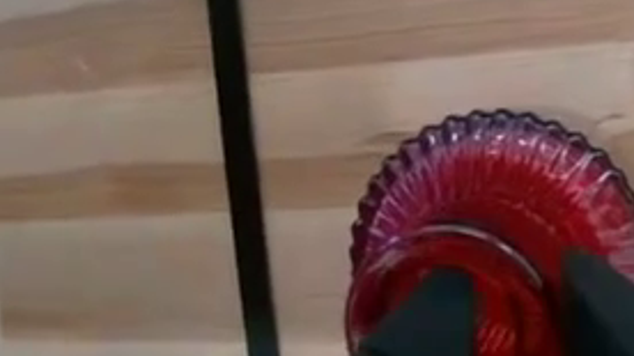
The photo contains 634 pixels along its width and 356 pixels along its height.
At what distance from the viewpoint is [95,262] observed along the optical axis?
10.85 inches

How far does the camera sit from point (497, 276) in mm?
97

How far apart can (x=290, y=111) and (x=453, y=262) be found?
15.0 centimetres

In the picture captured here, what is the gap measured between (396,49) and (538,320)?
0.143m

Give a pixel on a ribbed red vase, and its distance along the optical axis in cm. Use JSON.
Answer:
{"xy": [499, 223], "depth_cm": 10.9}

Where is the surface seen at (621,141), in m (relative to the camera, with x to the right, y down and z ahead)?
(0.088, -0.011, 0.204)

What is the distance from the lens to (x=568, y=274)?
91 millimetres

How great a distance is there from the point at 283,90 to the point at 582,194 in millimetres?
141

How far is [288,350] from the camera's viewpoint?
9.87 inches

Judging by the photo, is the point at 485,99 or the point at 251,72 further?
the point at 251,72

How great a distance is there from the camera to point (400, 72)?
227 millimetres

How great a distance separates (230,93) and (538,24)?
0.101m

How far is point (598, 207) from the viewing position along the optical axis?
11.5 centimetres

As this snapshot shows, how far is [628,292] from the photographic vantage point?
0.084 m

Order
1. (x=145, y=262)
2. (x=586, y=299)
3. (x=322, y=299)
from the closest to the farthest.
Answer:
(x=586, y=299)
(x=322, y=299)
(x=145, y=262)

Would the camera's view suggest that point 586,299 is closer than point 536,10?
Yes

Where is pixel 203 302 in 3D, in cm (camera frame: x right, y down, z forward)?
(-3.7, 4.1, 26.1)

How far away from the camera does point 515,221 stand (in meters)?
0.110
